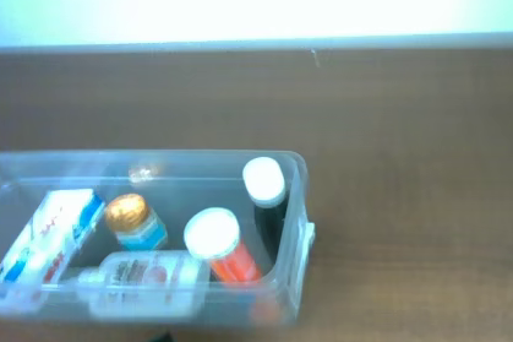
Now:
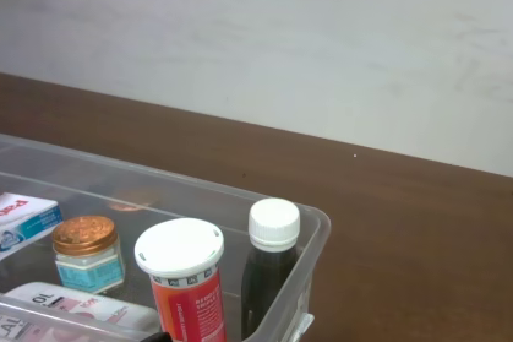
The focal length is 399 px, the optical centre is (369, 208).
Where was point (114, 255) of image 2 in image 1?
[154, 220]
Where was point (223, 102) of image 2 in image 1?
[172, 26]
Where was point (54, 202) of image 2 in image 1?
[90, 191]
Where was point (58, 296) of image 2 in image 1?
[132, 259]
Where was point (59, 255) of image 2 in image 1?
[117, 232]
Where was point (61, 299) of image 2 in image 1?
[136, 261]
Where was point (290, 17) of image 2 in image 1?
out of view
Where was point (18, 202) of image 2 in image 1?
[65, 199]
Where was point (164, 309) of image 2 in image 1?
[215, 268]
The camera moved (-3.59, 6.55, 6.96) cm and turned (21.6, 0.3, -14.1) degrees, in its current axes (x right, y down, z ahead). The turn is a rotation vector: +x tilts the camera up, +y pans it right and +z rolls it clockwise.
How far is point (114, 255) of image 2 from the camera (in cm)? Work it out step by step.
Match in image 1: (154, 220)
Lens distortion: small
With the camera's turn undone = (154, 220) rotated by (-21.6, -0.3, 14.1) degrees = (123, 319)
Parallax in y = 319 - 255 = 64 px
Pixels from centre = 319 - 208 = 111 px
Depth = (focal length * move down - pixels from centre * move ahead) / parallax = (399 * 6.55 - 111 * 6.96) / 64 = (2613.45 - 772.56) / 64 = 1840.89 / 64 = 28.8 cm
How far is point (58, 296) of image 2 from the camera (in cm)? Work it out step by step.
Match in image 1: (132, 259)
Lens distortion: small
With the camera's turn undone = (132, 259) rotated by (-21.6, -0.3, 14.1) degrees = (80, 356)
Parallax in y = 356 - 296 = 60 px
Pixels from centre = 356 - 208 = 148 px
Depth = (focal length * move down - pixels from centre * move ahead) / parallax = (399 * 6.55 - 148 * 6.96) / 60 = (2613.45 - 1030.08) / 60 = 1583.37 / 60 = 26.4 cm
